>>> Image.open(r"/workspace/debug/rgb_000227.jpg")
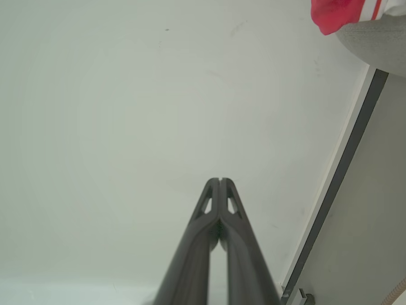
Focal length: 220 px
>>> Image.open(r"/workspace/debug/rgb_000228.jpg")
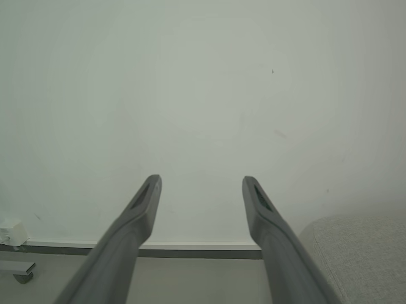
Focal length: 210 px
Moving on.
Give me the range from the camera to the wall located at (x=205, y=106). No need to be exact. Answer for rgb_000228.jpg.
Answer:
0.55 m
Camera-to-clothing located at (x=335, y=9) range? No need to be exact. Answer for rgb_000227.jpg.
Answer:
0.20 m
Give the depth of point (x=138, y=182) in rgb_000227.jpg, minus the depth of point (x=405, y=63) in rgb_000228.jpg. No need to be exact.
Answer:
0.27 m
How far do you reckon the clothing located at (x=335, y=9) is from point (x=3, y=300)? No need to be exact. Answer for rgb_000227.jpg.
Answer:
1.56 m
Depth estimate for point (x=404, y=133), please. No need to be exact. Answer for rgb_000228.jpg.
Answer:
0.50 m
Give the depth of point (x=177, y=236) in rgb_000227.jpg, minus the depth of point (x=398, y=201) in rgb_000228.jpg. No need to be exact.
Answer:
0.27 m
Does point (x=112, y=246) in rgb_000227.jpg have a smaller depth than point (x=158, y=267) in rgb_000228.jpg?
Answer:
Nope
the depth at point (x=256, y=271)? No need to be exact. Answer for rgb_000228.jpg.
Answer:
0.63 m
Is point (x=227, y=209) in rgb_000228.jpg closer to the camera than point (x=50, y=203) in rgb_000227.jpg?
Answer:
Yep
